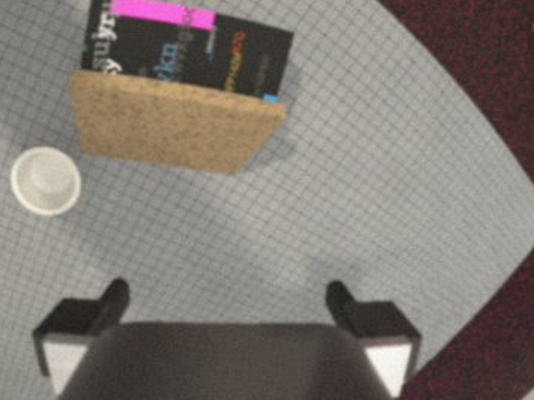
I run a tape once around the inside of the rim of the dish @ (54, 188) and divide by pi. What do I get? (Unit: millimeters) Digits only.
55

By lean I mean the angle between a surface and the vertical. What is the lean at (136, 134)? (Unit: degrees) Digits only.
42

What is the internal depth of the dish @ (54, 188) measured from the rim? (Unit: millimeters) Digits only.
21

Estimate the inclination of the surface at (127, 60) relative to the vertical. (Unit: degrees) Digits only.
90

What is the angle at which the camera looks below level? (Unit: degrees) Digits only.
59

